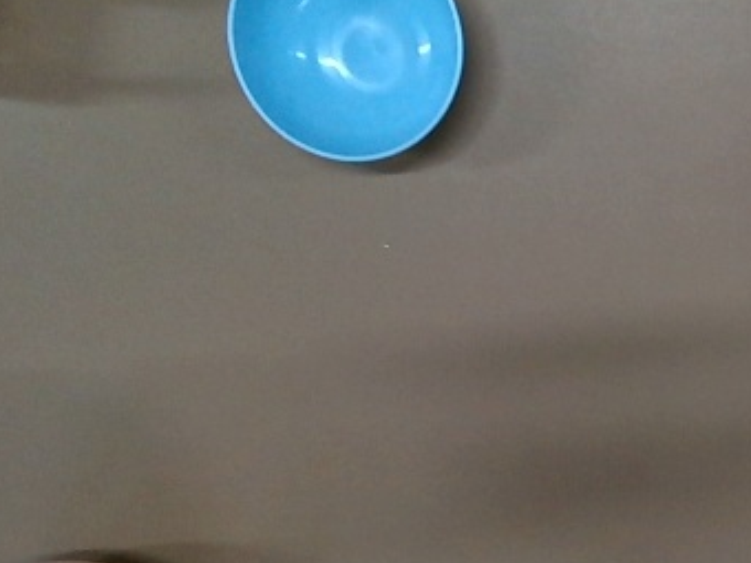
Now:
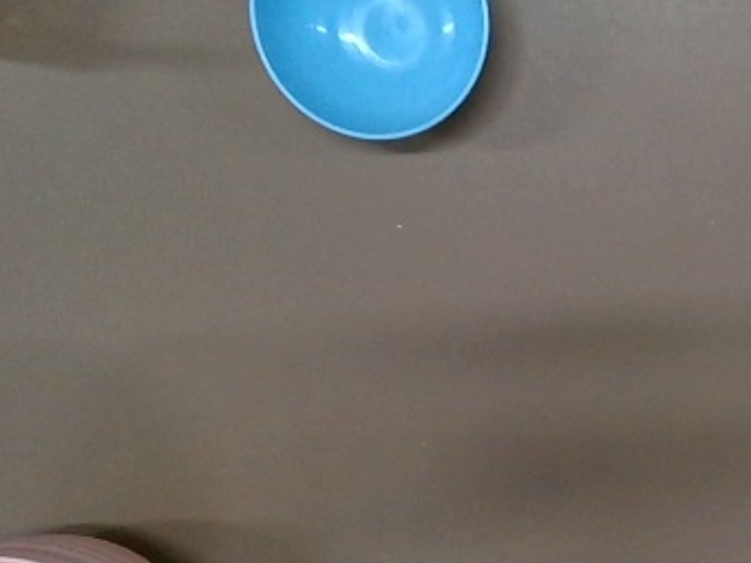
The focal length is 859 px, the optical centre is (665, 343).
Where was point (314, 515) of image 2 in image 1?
[314, 534]
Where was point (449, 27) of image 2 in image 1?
[425, 48]
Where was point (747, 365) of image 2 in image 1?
[737, 371]
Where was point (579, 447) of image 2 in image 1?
[573, 458]
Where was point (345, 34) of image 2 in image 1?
[324, 58]
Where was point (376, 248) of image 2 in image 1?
[364, 268]
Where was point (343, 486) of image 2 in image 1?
[341, 505]
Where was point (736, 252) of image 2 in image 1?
[721, 259]
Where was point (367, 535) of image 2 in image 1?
[366, 552]
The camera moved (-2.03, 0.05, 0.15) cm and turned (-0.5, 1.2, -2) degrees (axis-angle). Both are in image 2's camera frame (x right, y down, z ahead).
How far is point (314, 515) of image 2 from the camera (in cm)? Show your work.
In image 1: (314, 534)
Lens distortion: small
Corrected for the turn = (314, 534) rotated by (0.5, -1.2, 2) degrees = (287, 515)
Parallax in x = 287 − 314 = -27 px
Pixels from centre = 287 − 665 = -378 px
Depth = (focal length × move right − pixels from centre × move ahead) ÷ parallax = (859 × (-2.03) − (-378) × 0.15) ÷ (-27) = (-1743.77 − (-56.7)) ÷ (-27) = -1687.07 ÷ (-27) = 62.5 cm
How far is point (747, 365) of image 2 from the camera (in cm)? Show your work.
In image 1: (737, 371)
Lens distortion: small
Corrected for the turn = (737, 371) rotated by (0.5, -1.2, 2) degrees = (718, 366)
Parallax in x = 718 − 747 = -29 px
Pixels from centre = 718 − 665 = 53 px
Depth = (focal length × move right − pixels from centre × move ahead) ÷ parallax = (859 × (-2.03) − 53 × 0.15) ÷ (-29) = (-1743.77 − 7.95) ÷ (-29) = -1751.72 ÷ (-29) = 60.4 cm
